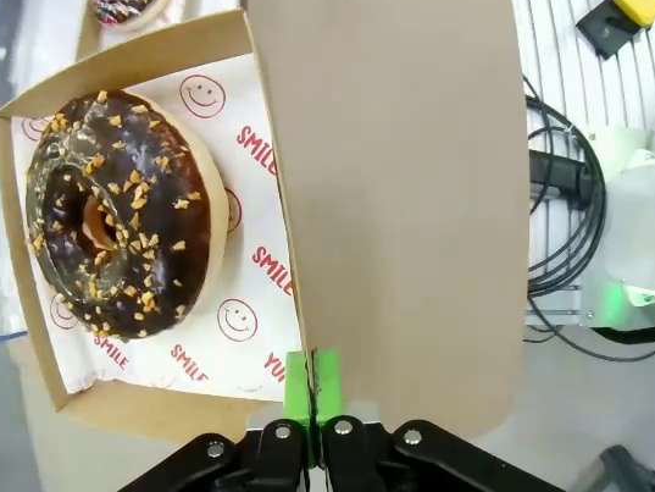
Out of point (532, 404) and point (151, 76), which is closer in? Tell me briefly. point (151, 76)
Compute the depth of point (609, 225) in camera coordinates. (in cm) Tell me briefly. Approximately 42.8 cm.
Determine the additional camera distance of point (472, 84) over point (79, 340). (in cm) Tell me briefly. Roughly 13.5 cm farther from the camera.
